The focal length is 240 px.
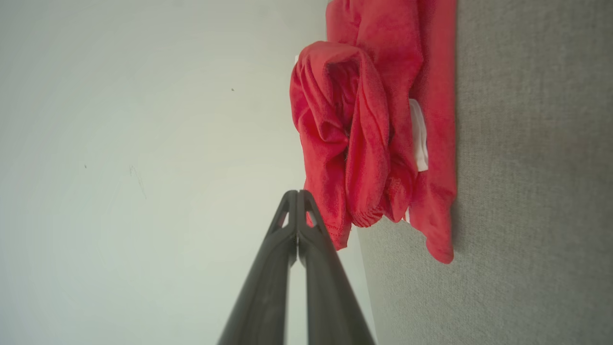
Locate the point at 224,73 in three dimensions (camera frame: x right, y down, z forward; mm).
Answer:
(-178, -225, 523)

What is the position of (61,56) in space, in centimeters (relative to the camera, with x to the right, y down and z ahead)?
(-53.4, -25.9, 48.7)

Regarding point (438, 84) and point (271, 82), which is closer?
point (438, 84)

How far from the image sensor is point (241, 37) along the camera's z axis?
0.51 metres

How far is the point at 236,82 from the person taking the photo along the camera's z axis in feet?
1.74

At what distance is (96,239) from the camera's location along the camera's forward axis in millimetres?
594

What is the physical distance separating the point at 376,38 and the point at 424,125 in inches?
3.31

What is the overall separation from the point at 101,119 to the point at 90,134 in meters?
0.05

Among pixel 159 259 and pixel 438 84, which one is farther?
pixel 159 259

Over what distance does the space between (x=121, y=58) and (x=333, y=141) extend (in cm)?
56.4

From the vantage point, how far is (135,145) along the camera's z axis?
549 mm

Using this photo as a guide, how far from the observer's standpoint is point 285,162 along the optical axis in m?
0.60

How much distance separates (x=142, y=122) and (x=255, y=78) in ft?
0.92

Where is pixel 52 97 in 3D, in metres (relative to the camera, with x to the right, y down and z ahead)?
(-0.572, -0.173, 0.506)

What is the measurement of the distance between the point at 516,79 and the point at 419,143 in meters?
0.08

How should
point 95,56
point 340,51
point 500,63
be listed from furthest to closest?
point 95,56 > point 340,51 > point 500,63

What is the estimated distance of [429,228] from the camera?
202 mm

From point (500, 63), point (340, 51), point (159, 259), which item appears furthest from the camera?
point (159, 259)

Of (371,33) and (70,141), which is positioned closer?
(371,33)

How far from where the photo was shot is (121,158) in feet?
1.81

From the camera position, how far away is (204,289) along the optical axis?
67.0 centimetres

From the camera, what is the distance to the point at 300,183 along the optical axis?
60.9 centimetres

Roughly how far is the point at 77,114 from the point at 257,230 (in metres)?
0.50
